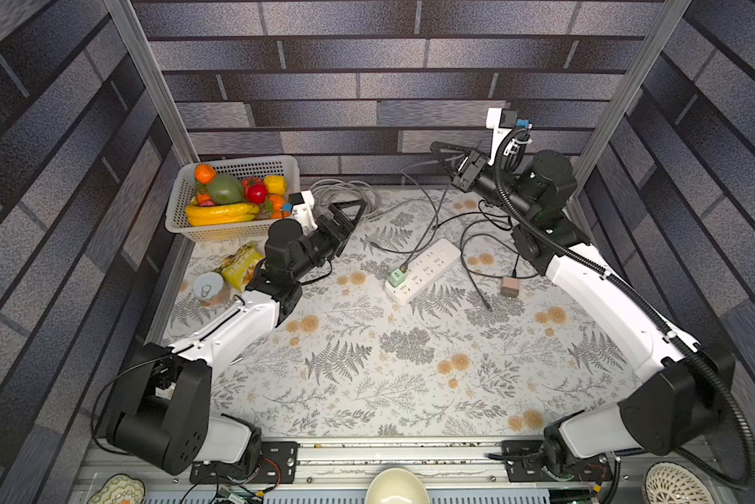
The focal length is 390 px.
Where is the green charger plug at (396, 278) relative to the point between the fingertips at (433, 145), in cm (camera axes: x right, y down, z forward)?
-4.5, 26.9, 26.9
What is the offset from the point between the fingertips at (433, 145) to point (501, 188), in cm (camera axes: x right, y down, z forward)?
9.7, 8.2, -6.4
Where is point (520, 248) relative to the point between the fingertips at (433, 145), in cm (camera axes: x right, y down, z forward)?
11.9, 17.4, -8.6
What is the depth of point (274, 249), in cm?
62.2
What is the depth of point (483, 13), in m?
0.882
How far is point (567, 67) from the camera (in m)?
0.970
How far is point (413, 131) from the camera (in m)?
1.118
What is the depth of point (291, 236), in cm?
63.8
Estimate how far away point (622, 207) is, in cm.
103.7
